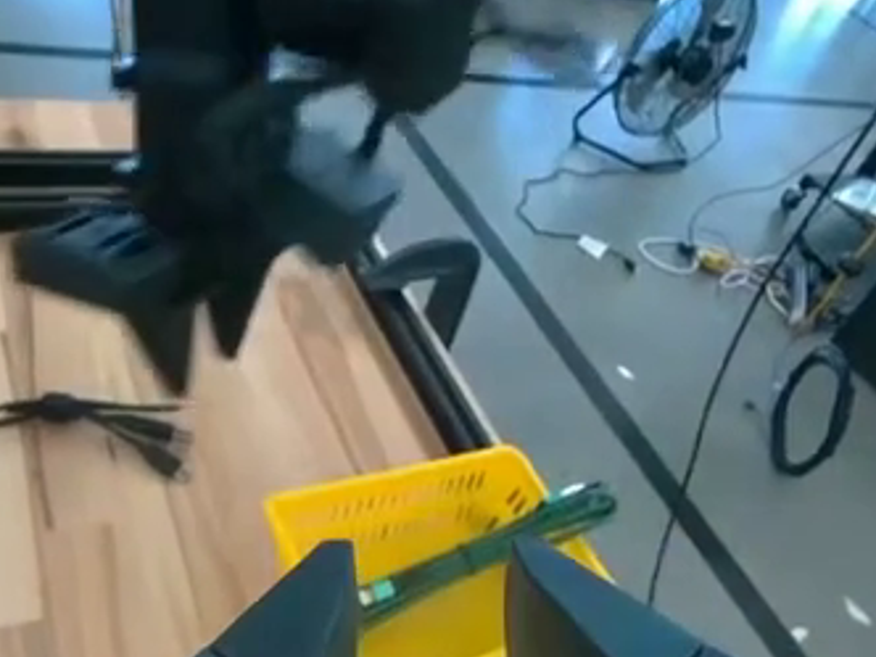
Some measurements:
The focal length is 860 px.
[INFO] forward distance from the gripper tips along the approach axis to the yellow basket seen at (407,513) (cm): 32.6
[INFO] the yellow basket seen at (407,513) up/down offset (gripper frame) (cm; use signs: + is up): -15.3
